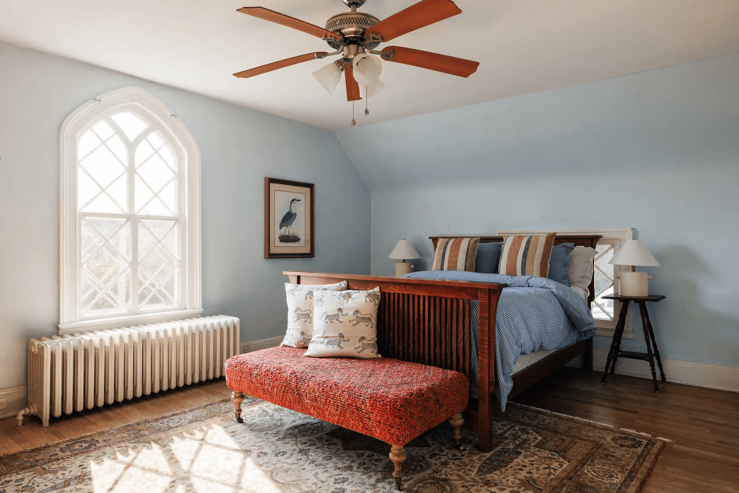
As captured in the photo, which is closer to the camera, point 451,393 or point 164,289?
point 451,393

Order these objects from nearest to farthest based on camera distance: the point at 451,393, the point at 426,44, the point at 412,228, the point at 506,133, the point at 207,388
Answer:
the point at 451,393, the point at 426,44, the point at 207,388, the point at 506,133, the point at 412,228

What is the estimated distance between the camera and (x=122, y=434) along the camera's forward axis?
264 cm

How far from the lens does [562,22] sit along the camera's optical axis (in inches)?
100

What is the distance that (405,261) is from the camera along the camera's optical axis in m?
5.25

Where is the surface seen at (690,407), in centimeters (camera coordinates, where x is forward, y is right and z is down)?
(309, 220, 110)

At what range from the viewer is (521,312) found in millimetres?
2783

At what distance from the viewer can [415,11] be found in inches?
71.7

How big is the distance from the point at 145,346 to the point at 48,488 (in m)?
1.26

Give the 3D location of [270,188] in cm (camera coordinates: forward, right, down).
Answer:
(446, -98, -57)

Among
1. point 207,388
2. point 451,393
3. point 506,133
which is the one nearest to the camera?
point 451,393

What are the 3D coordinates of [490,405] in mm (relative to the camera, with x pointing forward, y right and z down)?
(2398, 645, 846)

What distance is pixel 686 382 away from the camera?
364 cm

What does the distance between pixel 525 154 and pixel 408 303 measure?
7.74ft

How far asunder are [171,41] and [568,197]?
3.54 m

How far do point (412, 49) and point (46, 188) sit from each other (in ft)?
8.52

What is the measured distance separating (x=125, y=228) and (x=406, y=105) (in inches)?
103

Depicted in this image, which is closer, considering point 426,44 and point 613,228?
point 426,44

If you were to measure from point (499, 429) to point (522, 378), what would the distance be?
1.08ft

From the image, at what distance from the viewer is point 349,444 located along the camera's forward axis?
8.15 ft

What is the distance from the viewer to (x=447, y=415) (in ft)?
7.43

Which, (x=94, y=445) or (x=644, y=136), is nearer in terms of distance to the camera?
(x=94, y=445)

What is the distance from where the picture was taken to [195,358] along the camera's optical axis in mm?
3529
